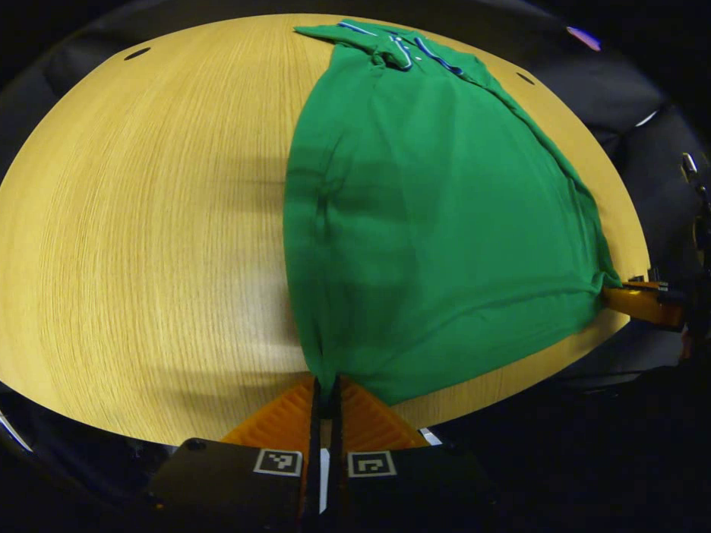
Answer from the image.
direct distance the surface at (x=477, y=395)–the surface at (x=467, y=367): 44 mm
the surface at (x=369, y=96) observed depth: 170 mm
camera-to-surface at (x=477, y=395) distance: 158 mm
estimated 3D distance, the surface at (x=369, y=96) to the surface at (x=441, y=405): 299 mm
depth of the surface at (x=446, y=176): 169 mm
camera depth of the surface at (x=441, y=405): 150 mm
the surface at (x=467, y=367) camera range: 151 mm
